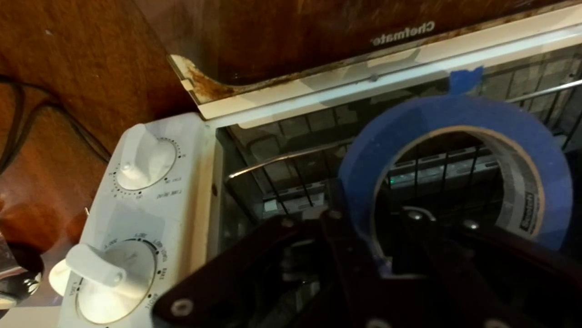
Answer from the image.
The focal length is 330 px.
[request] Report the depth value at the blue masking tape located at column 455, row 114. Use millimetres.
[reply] 143 millimetres
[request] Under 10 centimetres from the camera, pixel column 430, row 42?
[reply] No
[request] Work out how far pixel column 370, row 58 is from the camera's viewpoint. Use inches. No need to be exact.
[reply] 9 inches
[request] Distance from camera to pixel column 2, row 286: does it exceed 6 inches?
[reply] Yes
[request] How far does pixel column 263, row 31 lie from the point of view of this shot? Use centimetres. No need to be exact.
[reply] 22 centimetres
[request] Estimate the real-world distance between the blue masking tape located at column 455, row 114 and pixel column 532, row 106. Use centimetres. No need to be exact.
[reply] 18 centimetres
